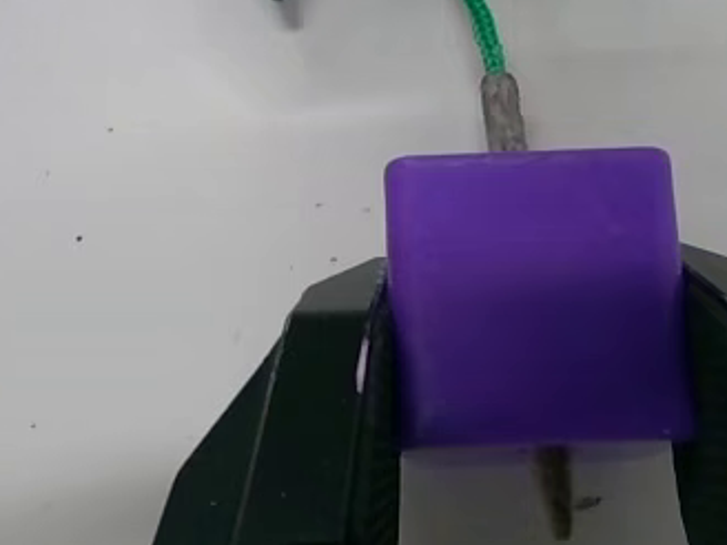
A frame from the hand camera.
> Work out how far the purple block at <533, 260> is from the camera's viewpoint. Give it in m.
0.081
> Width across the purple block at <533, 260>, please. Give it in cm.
2.7
